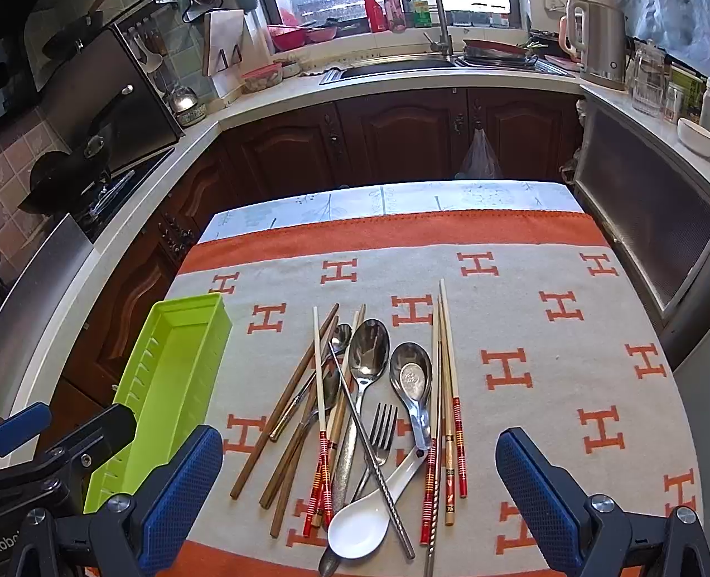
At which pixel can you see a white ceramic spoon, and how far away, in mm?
(360,528), 218 mm

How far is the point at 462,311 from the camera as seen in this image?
1.196 ft

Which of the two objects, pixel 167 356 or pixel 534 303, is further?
pixel 167 356

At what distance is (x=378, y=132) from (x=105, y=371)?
90.5cm

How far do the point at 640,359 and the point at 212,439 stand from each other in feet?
1.317

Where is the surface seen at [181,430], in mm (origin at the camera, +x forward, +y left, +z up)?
(283, 172, -134)

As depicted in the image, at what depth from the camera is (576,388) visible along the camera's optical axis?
27.2 cm

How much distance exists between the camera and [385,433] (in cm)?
28.3

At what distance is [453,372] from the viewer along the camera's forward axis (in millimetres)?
311

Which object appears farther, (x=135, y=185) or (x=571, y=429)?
(x=135, y=185)

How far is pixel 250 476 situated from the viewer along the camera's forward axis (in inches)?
10.89

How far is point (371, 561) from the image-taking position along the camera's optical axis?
20.7cm

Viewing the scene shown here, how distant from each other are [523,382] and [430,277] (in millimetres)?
170

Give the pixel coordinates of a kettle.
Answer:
(599, 39)

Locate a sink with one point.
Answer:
(399, 67)

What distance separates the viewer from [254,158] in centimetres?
100.0

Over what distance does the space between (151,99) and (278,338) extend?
2.753ft

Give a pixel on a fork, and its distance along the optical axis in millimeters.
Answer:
(384, 430), 284 millimeters

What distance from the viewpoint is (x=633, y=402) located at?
0.800ft

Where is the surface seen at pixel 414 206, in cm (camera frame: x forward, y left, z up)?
(52.5, -9.3, 13.0)

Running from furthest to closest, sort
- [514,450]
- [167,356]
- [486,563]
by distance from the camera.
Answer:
1. [167,356]
2. [486,563]
3. [514,450]

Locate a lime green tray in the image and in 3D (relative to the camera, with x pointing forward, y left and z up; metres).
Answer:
[170,385], at (0.367, 0.229, -0.113)
